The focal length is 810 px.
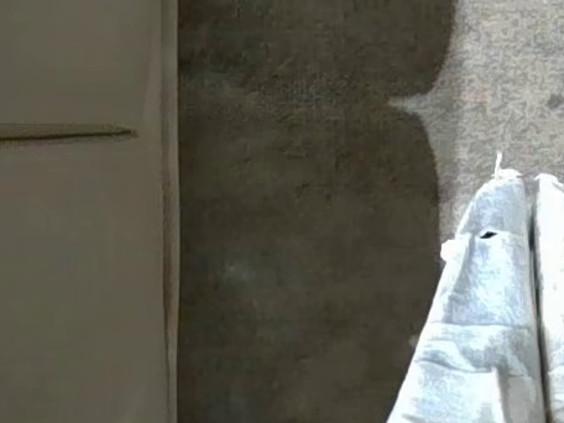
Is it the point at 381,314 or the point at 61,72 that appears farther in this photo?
the point at 381,314

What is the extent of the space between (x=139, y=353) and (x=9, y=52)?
145 mm

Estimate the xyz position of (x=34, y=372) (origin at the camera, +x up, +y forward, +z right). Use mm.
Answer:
(-52, 274, -76)

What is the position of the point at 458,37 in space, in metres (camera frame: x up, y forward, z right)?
(0.110, 0.502, 0.112)

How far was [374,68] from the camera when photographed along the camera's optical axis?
1.695 feet

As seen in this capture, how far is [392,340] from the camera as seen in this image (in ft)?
1.740

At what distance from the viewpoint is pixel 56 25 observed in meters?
0.280

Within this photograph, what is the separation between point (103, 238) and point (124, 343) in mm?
46

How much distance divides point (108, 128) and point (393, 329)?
26.5 cm

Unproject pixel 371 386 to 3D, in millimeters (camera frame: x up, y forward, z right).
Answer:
(-119, 537, 61)

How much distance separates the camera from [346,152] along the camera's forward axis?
1.728 ft

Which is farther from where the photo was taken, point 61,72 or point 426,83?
point 426,83

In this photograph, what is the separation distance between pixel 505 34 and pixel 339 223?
16.2cm

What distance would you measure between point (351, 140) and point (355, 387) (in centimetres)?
16.6

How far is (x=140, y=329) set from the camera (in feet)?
1.164

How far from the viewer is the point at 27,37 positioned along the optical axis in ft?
0.866

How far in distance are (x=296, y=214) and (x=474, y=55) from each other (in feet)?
0.509

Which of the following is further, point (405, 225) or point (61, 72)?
point (405, 225)

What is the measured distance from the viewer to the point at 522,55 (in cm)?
49.3

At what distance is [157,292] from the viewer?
1.240ft

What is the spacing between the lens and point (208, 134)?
0.547 meters
